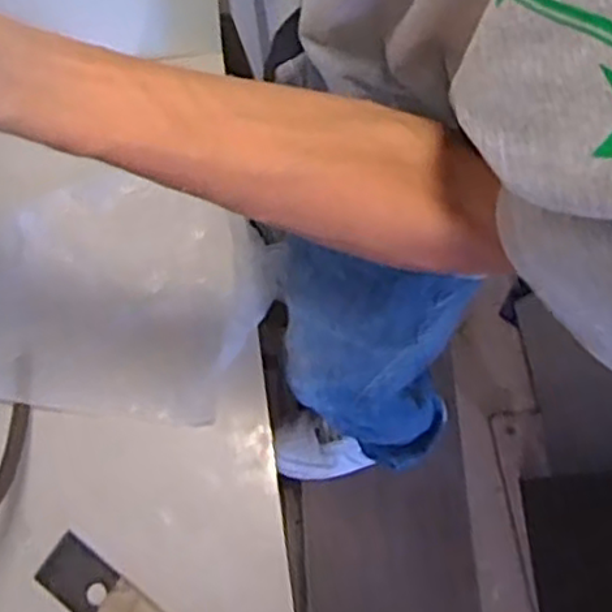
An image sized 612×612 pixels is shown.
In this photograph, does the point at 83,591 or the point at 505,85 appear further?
the point at 83,591

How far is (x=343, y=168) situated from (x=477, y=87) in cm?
9.5

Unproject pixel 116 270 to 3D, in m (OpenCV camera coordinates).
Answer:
(-0.195, -0.038, 0.831)

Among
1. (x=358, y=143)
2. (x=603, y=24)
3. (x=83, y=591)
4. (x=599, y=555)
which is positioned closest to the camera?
(x=603, y=24)

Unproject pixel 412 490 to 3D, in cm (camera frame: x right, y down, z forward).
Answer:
(17.4, 29.9, 141.8)

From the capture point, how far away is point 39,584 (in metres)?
0.81

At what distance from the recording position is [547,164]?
0.858 feet

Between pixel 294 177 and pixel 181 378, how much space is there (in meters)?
0.50

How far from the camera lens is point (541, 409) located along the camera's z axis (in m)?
1.74

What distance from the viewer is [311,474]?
1.28m

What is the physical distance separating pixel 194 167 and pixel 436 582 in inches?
46.11

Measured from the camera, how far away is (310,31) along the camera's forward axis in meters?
0.41

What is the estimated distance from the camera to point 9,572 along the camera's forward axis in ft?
2.67

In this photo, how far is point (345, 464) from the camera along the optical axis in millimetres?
1282

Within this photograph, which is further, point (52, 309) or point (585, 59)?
point (52, 309)

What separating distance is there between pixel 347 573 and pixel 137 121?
115.5 centimetres

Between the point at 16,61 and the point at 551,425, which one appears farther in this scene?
the point at 551,425

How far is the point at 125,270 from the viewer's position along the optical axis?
2.731ft

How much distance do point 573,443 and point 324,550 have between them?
0.58 meters

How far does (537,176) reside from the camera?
268 millimetres

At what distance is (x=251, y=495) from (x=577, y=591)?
0.99m

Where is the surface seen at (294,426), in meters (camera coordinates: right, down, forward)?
(-0.019, 0.181, 1.295)

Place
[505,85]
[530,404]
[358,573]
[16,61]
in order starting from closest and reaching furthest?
[505,85]
[16,61]
[358,573]
[530,404]
